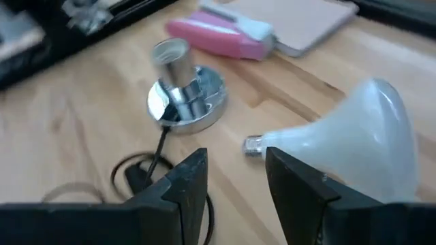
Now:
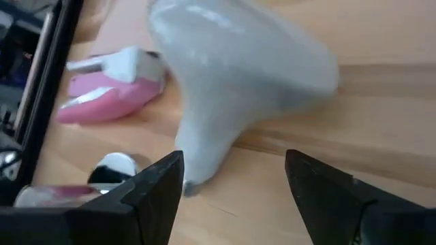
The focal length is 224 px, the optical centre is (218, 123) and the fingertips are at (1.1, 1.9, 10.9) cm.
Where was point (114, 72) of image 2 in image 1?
[245, 28]
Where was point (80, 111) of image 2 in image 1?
[200, 32]
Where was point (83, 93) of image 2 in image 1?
[208, 22]
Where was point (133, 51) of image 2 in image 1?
[270, 27]
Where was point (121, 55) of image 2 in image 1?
[259, 23]
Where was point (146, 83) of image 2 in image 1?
[261, 48]
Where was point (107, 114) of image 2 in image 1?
[215, 46]
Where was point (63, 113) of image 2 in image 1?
[179, 24]
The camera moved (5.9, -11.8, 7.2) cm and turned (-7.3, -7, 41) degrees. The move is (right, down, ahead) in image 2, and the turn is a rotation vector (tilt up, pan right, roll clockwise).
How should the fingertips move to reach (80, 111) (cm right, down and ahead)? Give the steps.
Match in image 1: (200, 32)
Lens distortion: small
Without the rotation = (200, 32) rotated by (7.3, 7, -41) degrees = (158, 28)
Shift in y = 28 − 111 = -83 px
Pixels from centre = 28 − 123 = -95 px
Depth = (focal length × move down − pixels from centre × move ahead) / shift = (224 × (-11.8) − (-95) × 7.2) / (-83) = (-2643.2 − (-684)) / (-83) = -1959.2 / (-83) = 23.6 cm
Right of the camera ≈ -14.8 cm
Down from the camera ≈ -1.2 cm
Offset = (right, down, depth) − fingertips = (-14.8, -1.2, 23.6) − (1.1, 1.9, 10.9) = (-15.9, -3.1, 12.7) cm
Is that point where the fingertips would close? no
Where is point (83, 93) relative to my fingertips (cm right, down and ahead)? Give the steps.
Match in image 1: (208, 22)
Lens distortion: small
Without the rotation = (208, 22) rotated by (7.3, 7, -41) degrees = (157, 14)
Shift in y = 14 − 93 = -79 px
Pixels from centre = 14 − 123 = -109 px
Depth = (focal length × move down − pixels from centre × move ahead) / shift = (224 × (-11.8) − (-109) × 7.2) / (-79) = (-2643.2 − (-784.8)) / (-79) = -1858.4 / (-79) = 23.5 cm
Right of the camera = (x − centre x) × depth / focal length = (83 − 218) × 23.5 / 224 = -14.2 cm
Down from the camera = (y − centre y) × depth / focal length = (93 − 123) × 23.5 / 224 = -3.1 cm
Offset = (right, down, depth) − fingertips = (-14.2, -3.1, 23.5) − (1.1, 1.9, 10.9) = (-15.3, -5.0, 12.6) cm
Is that point where the fingertips would close? no
